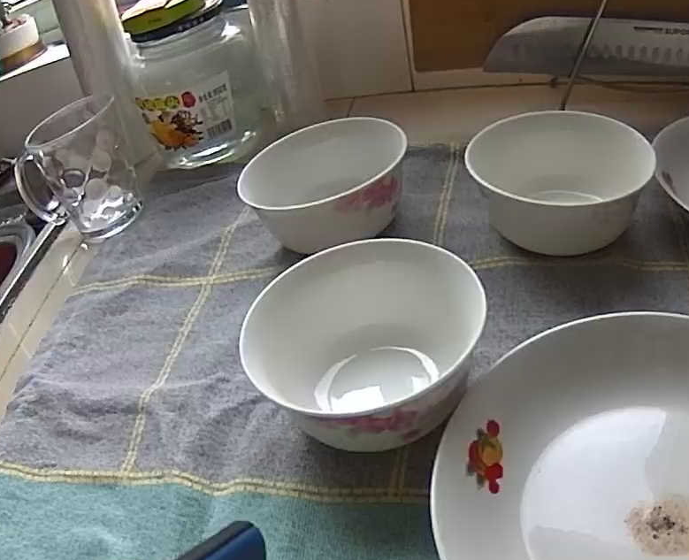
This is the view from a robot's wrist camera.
(1) which one closer to camera, the surface at column 553, row 213 or the surface at column 542, row 348?
Solution: the surface at column 542, row 348
(2) When you look at this picture and think about how far things are from the camera, which would you say is nearer, the surface at column 158, row 436 or the surface at column 162, row 309?
Solution: the surface at column 158, row 436
(3) Distance of the grey checked cloth near column 180, row 274 from camera < 80 centimeters? Reply YES or NO.
Solution: YES
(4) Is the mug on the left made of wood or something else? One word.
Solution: Glass
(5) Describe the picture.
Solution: White bowls and a large plate sit on a cloth, with a glass mug, a glass jar and a knife behind them.
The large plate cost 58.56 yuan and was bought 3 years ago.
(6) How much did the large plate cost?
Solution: 58.56 yuan
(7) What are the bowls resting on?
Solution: They are on a grey and green cloth with yellow lines, spread over a counter.
